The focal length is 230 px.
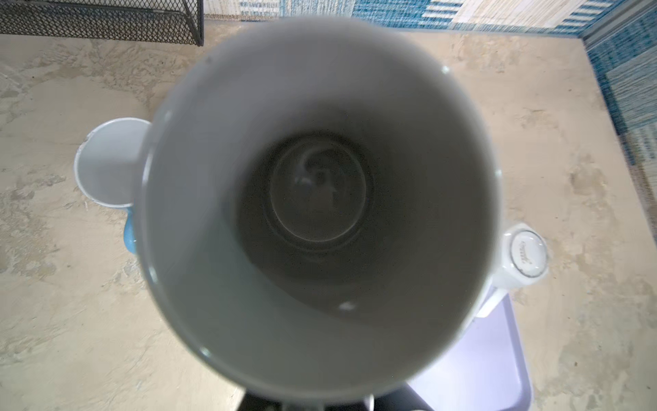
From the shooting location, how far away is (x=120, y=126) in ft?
0.737

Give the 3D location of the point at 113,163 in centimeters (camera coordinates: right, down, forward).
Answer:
(-21.5, -3.5, 24.5)

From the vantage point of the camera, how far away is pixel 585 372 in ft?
1.145

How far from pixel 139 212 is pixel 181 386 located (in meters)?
0.327

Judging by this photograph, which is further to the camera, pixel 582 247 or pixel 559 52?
pixel 559 52

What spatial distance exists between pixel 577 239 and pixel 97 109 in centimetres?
78.0

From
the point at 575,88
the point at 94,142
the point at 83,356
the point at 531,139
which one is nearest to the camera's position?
the point at 94,142

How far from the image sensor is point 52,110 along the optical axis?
1.021 ft

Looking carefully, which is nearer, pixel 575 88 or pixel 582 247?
pixel 582 247

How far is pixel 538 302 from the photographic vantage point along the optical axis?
14.18 inches

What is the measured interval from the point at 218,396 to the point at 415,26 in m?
0.653

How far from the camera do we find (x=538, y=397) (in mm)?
331

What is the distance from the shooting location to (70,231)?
0.286 m

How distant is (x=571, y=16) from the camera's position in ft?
1.578

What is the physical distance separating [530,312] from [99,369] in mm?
588

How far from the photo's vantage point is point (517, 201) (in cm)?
39.2

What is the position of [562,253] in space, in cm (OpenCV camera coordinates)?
(41.4, 8.6, 38.4)

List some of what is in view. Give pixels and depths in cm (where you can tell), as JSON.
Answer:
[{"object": "blue-and-white mug", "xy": [106, 163], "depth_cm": 23.7}, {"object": "white mug", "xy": [526, 257], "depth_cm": 24.3}, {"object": "grey mug", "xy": [320, 213]}]
